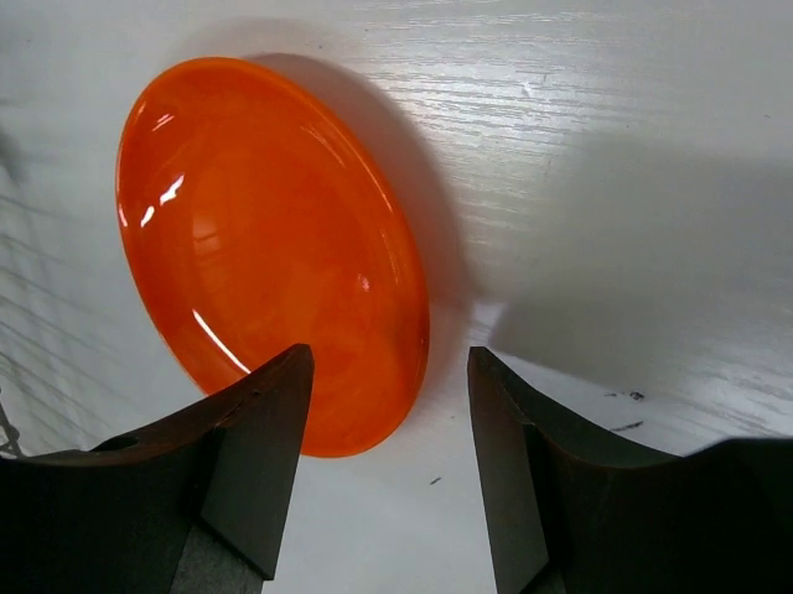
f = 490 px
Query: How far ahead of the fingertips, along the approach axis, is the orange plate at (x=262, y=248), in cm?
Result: roughly 5.0cm
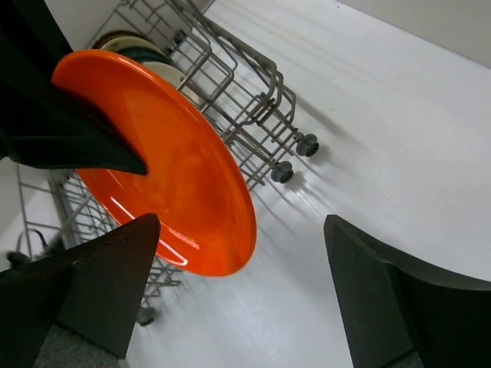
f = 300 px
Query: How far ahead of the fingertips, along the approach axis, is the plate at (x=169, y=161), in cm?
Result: roughly 4.1cm
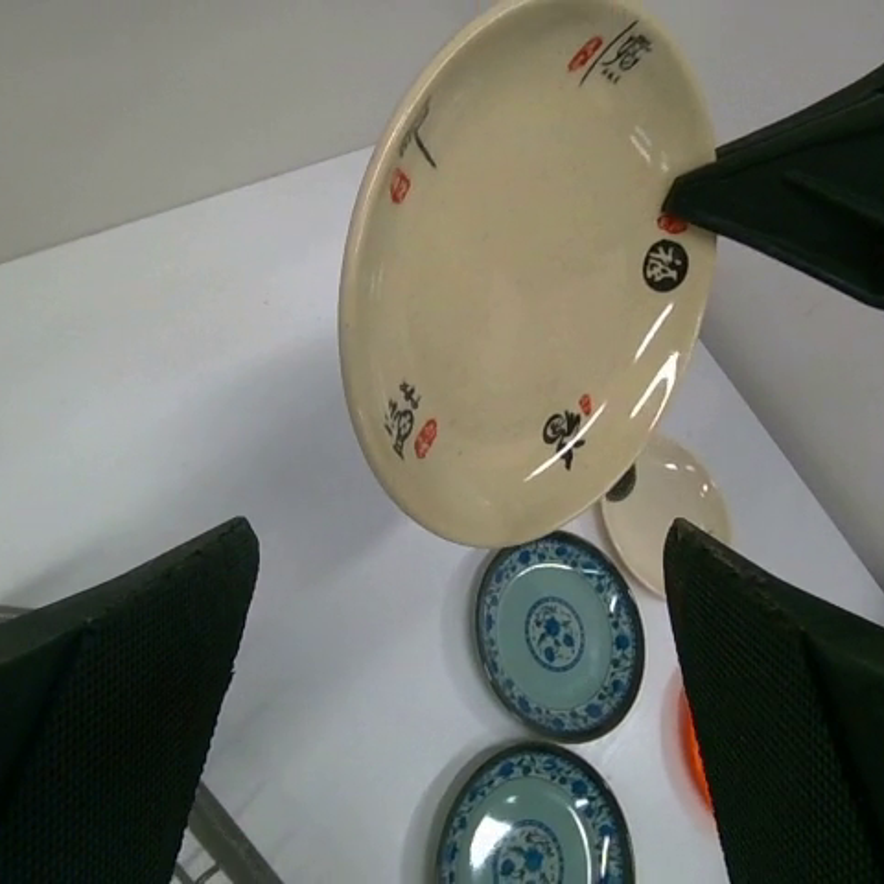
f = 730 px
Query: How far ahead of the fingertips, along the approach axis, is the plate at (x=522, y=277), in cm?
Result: roughly 9.4cm
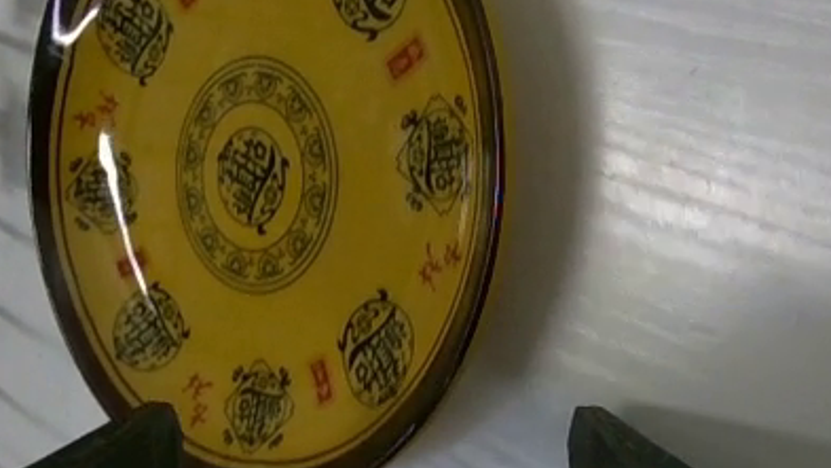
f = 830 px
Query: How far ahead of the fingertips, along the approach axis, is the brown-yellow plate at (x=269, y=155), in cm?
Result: roughly 6.8cm
